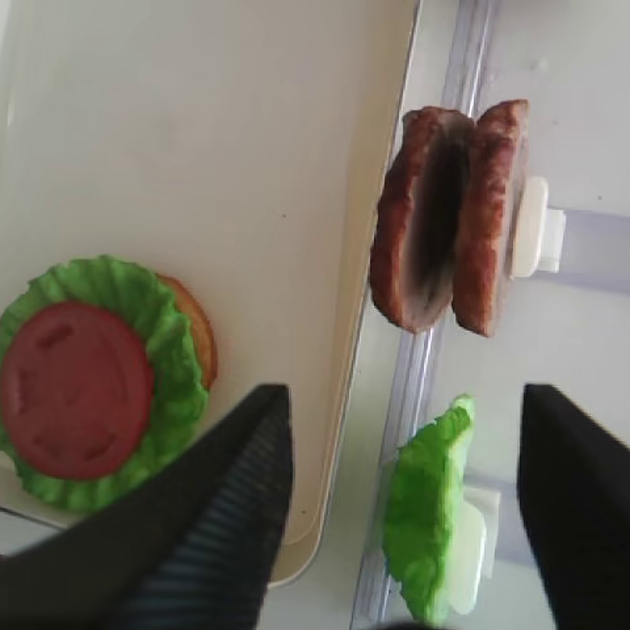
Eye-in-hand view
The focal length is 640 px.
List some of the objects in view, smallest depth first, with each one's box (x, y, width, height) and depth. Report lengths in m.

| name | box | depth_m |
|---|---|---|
| brown meat patty | [453, 100, 76, 236] | 0.203 |
| white plastic holder | [448, 486, 52, 130] | 0.218 |
| brown meat patty | [369, 108, 106, 225] | 0.222 |
| white plastic holder | [509, 176, 57, 102] | 0.233 |
| green lettuce leaf | [383, 395, 91, 230] | 0.281 |

